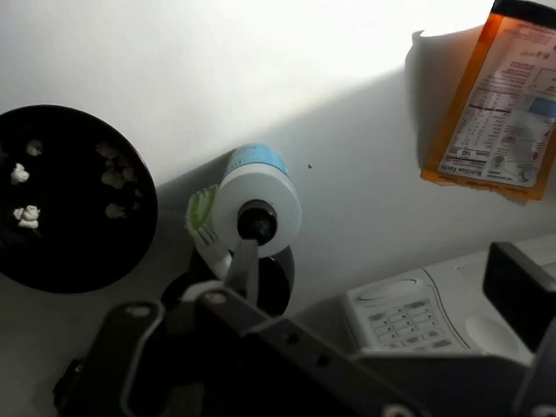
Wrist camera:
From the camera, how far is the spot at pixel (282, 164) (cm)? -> Roughly 39.4 centimetres
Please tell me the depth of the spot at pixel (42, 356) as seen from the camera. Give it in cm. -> Roughly 49.6 centimetres
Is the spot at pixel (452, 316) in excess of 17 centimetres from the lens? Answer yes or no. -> Yes
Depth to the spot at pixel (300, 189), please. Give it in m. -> Roughly 0.471 metres
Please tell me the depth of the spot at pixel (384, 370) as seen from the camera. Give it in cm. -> Roughly 9.0 centimetres
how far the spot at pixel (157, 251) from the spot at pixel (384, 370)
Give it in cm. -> Roughly 41.7 centimetres
